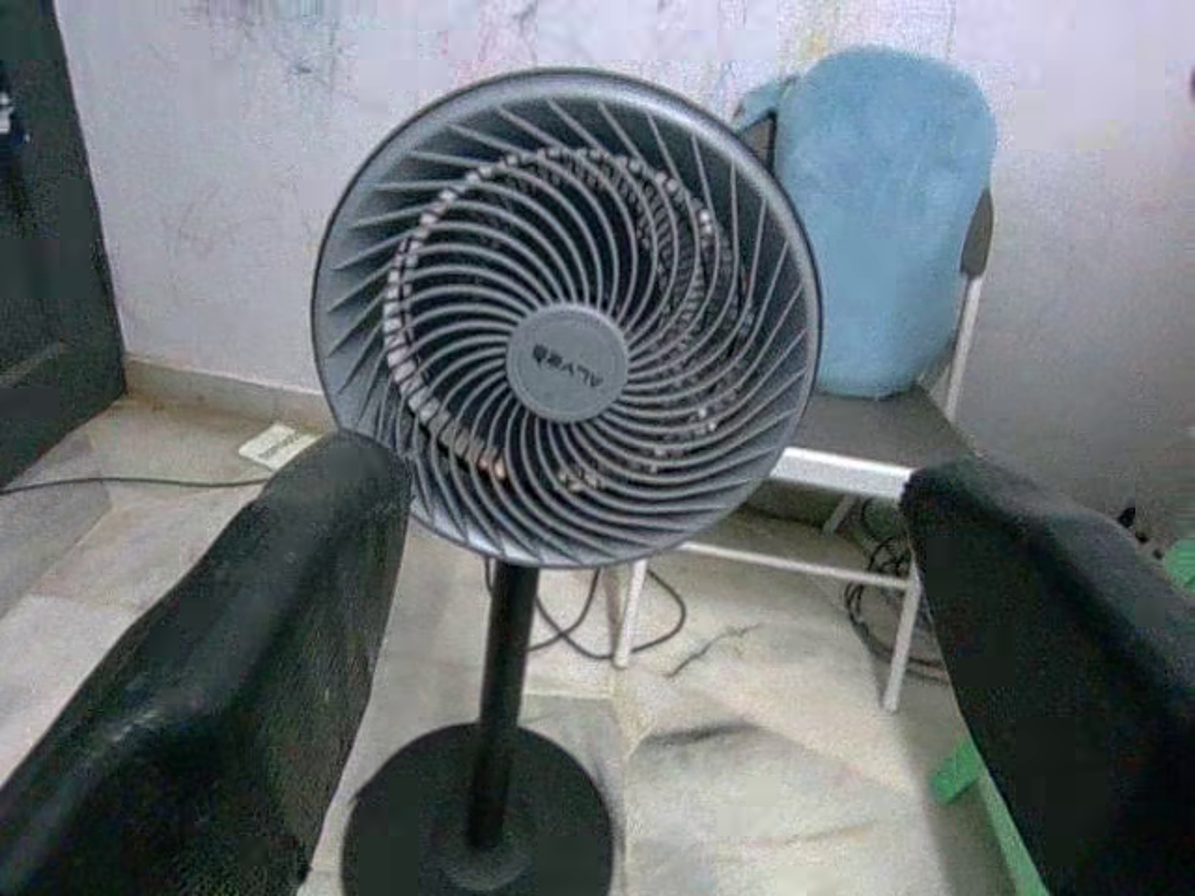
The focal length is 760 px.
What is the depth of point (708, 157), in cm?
34.7
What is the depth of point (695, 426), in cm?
39.9
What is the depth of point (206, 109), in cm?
108.7
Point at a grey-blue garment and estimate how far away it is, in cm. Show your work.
Position in the image: (885, 131)
Edges: (843, 53), (938, 356)
Apparent size = sqrt((938 - 843)^2 + (356 - 53)^2) = 318 px
True size ≈ 41.8 cm
Distance = focal length * true size / apparent size = 760 * 41.8 / 318 = 99.9 cm
